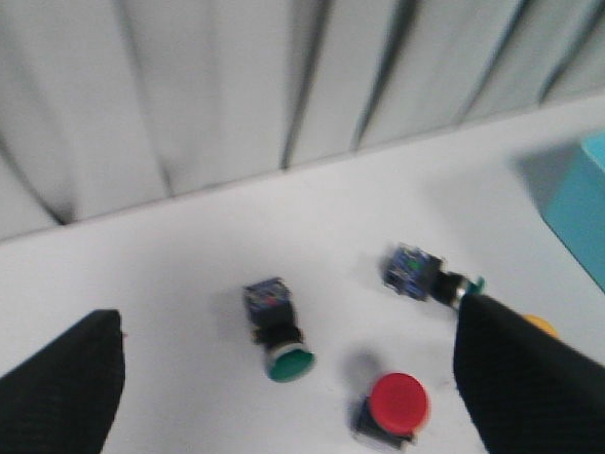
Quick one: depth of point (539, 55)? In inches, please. 19.6
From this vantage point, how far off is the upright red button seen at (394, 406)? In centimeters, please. 31.8
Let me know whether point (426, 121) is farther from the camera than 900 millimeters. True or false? false
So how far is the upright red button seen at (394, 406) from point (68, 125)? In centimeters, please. 28.3
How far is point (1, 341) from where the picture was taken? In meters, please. 0.403
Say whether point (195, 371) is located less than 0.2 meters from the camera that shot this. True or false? false
